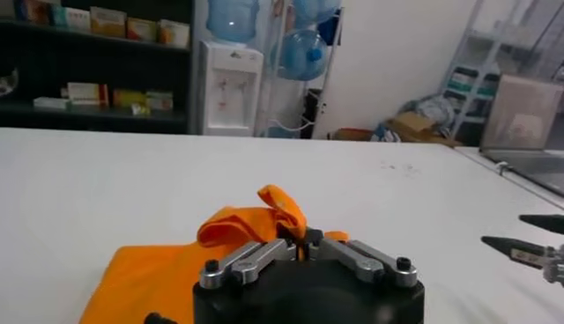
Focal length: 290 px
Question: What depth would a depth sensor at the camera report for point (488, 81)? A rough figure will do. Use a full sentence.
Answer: The scene depth at point (488, 81) is 2.5 meters.

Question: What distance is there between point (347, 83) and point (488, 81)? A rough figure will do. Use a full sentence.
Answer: The distance separating point (347, 83) and point (488, 81) is roughly 1.3 meters.

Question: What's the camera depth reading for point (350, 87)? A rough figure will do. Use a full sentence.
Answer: Point (350, 87) is at a depth of 2.3 meters.

